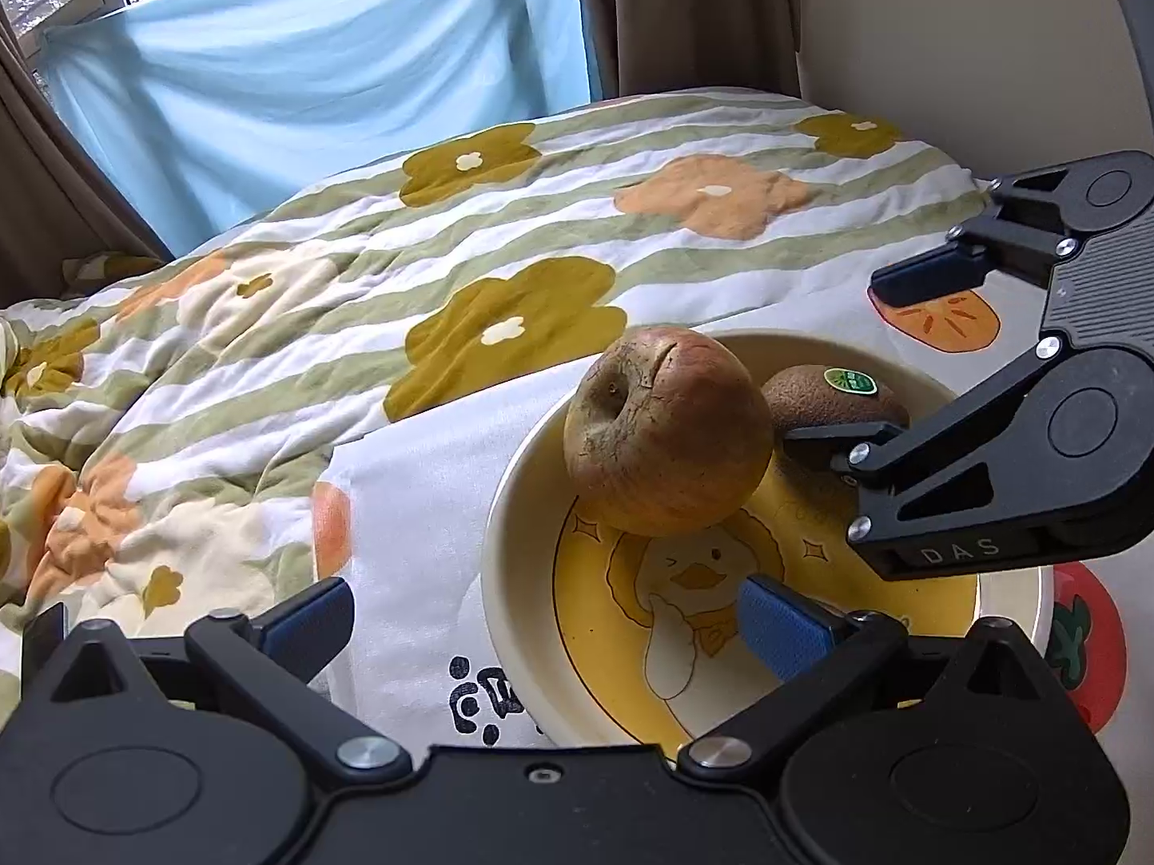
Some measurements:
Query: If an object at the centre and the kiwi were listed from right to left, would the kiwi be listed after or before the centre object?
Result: Before.
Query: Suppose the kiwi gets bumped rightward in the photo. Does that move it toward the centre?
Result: No.
